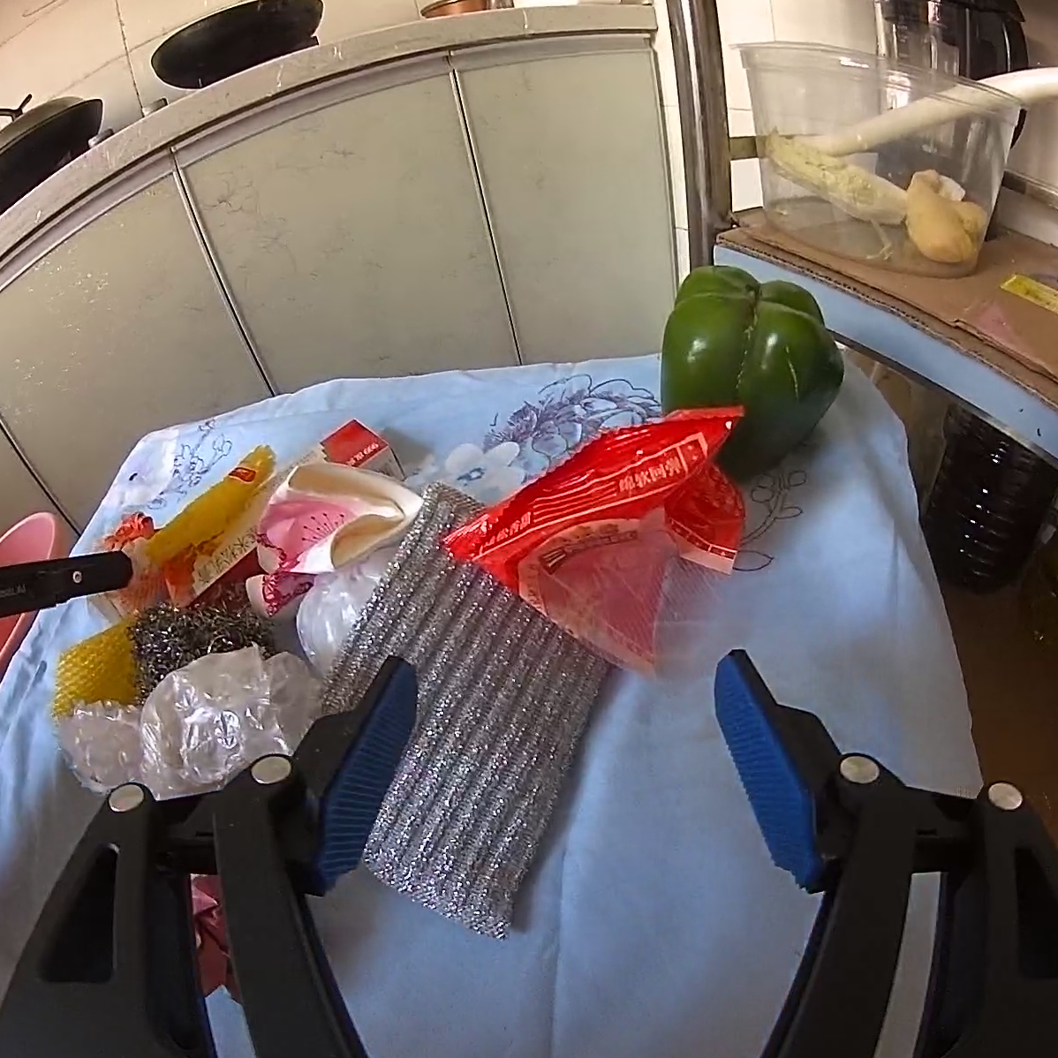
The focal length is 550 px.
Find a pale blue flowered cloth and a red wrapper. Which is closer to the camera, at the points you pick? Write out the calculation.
Pale blue flowered cloth: at (649, 955), depth ≈ 11.5 cm
Red wrapper: at (600, 540), depth ≈ 15.3 cm
Comparison: 11.5 < 15.3
Closer: pale blue flowered cloth
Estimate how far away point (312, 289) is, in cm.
63.0
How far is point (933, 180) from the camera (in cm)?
29.8
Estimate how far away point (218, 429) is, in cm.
32.4
